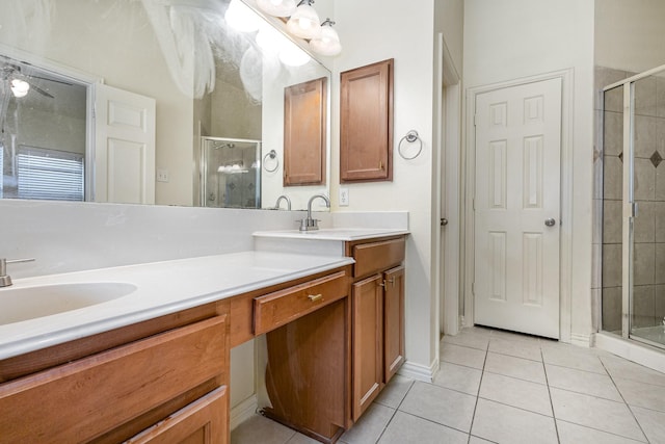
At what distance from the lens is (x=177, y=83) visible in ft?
3.95

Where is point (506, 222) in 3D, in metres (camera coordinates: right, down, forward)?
(1.45, 0.00, 2.54)

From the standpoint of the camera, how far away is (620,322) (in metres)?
2.23

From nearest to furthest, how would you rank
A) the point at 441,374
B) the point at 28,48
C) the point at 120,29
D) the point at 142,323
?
the point at 142,323 → the point at 28,48 → the point at 120,29 → the point at 441,374

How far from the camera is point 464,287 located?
2.71 m

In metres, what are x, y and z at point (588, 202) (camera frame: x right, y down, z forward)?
(1.91, -0.15, 2.26)

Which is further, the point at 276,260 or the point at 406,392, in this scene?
the point at 406,392

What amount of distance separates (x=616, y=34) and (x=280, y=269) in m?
3.12

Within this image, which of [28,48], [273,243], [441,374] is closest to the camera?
[28,48]

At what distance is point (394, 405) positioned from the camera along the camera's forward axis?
1.57 meters

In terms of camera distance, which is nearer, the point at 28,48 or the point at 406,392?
the point at 28,48

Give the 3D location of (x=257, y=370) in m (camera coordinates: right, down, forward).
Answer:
(-0.38, 0.75, 1.53)

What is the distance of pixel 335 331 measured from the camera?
4.21 ft

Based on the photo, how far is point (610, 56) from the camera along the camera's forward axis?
2307mm

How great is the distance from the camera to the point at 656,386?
171 centimetres

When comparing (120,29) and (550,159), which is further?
(550,159)

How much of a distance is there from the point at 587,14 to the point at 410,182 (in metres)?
2.00

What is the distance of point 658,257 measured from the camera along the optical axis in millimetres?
2270

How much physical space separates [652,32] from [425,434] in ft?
11.2

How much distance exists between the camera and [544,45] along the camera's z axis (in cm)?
243

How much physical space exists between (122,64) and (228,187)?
59 centimetres

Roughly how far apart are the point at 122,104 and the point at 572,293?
3014mm

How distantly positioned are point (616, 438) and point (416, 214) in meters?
1.32
